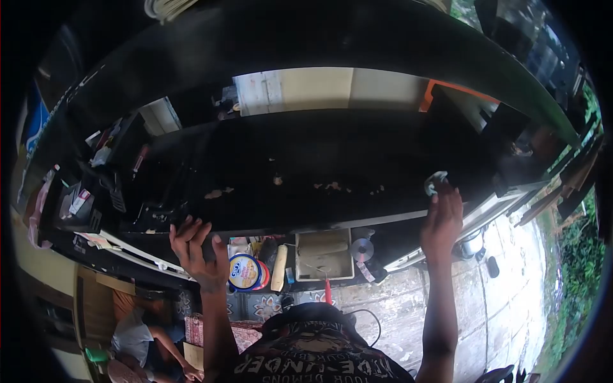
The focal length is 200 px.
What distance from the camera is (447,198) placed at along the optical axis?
0.28 metres

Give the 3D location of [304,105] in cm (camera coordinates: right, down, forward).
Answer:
(-2.1, -27.7, 56.9)

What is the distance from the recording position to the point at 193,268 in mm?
260

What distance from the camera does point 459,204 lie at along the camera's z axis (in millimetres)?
289

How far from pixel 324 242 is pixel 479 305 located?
1.88 metres

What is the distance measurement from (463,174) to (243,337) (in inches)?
48.35

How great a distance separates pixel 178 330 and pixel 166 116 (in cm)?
123.0

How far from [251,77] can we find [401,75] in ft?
1.46

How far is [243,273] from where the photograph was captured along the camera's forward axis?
676 millimetres

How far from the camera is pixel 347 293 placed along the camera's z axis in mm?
1371

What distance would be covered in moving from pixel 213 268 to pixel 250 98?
479 mm

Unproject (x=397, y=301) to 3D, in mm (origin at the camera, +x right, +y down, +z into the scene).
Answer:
(704, 866, 1323)

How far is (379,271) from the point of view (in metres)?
0.92

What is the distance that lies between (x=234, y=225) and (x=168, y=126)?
23.84 inches

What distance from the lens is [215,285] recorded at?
0.942 feet

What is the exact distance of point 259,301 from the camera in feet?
4.37

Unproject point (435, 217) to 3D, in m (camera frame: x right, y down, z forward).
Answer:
(0.214, 0.039, 0.289)

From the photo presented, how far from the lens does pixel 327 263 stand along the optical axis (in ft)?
3.11
